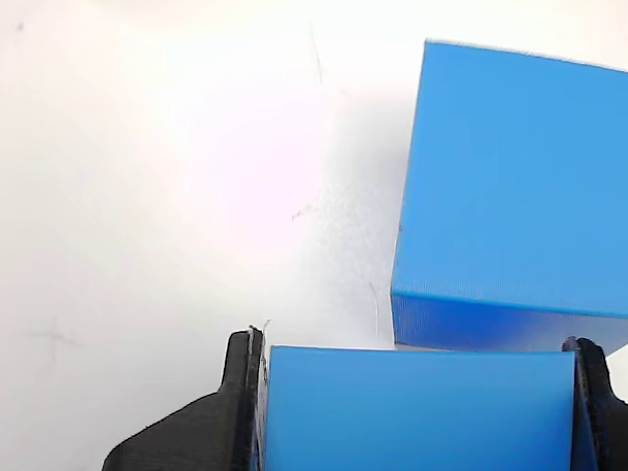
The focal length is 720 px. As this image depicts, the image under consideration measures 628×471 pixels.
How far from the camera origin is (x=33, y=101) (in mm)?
201

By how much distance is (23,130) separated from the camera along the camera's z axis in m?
0.197

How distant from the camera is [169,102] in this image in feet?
0.641

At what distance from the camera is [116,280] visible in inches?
7.04

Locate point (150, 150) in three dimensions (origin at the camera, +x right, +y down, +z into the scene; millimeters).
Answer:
(-45, -23, 191)

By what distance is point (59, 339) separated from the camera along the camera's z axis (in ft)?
0.573

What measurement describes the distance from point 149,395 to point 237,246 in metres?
0.044

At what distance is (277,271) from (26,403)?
0.077 meters

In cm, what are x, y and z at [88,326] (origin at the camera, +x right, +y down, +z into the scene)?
(-5.9, 2.4, 17.5)

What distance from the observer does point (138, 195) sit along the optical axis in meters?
0.187

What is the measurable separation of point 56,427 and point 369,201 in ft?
0.332

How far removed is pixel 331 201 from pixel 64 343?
0.262 ft

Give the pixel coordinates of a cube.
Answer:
[416, 412]

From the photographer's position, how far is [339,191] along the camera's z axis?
0.182 m

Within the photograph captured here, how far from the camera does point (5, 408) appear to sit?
16.9cm
